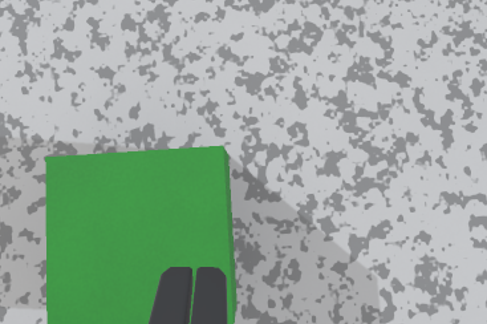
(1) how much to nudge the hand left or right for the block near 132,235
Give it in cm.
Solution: Left by 1.9 cm.
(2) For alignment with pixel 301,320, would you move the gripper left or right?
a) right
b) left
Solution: a
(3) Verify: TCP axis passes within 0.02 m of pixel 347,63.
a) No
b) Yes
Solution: a
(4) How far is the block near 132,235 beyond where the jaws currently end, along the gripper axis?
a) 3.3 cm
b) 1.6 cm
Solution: a
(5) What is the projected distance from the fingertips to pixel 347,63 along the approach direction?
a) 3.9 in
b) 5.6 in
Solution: a
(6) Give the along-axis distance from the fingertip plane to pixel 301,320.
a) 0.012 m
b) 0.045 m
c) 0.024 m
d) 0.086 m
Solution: b
